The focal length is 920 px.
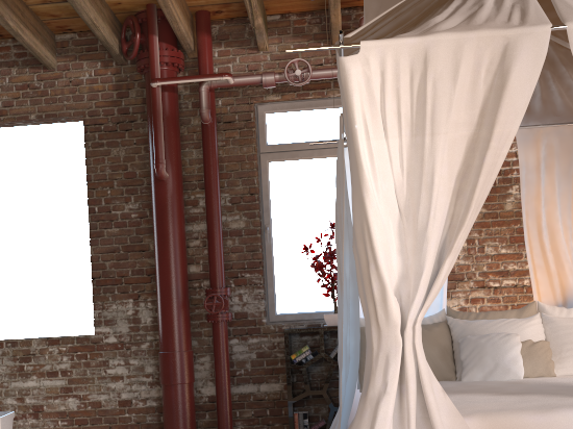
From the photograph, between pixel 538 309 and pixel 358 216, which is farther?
pixel 538 309

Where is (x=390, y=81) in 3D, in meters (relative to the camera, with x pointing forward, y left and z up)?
(3.91, -0.43, 0.55)

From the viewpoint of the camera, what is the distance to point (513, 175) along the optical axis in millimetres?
7329

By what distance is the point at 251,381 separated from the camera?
24.0ft

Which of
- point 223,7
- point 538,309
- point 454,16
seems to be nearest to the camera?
point 454,16

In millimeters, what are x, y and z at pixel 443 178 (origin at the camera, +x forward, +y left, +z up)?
(3840, -645, 145)

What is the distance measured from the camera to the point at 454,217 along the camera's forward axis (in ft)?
12.8

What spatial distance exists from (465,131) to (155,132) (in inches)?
143

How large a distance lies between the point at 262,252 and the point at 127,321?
1.23 m

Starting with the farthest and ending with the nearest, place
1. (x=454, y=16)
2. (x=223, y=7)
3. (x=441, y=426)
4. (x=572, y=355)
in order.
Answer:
(x=223, y=7) → (x=572, y=355) → (x=454, y=16) → (x=441, y=426)

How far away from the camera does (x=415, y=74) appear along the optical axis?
3.90 meters

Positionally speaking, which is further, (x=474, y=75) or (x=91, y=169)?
(x=91, y=169)

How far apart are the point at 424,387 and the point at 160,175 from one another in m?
3.79

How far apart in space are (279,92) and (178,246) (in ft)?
4.91

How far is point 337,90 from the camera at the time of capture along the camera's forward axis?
749 centimetres

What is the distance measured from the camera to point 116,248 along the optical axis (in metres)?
7.49

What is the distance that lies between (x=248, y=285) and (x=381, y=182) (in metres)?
3.64

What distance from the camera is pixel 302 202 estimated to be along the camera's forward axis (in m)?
7.52

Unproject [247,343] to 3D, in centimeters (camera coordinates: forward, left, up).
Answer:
(734, 31, -104)

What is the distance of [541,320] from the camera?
19.1ft

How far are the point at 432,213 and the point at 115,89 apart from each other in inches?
174

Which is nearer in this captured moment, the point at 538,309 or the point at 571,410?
the point at 571,410

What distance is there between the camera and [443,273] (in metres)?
3.81
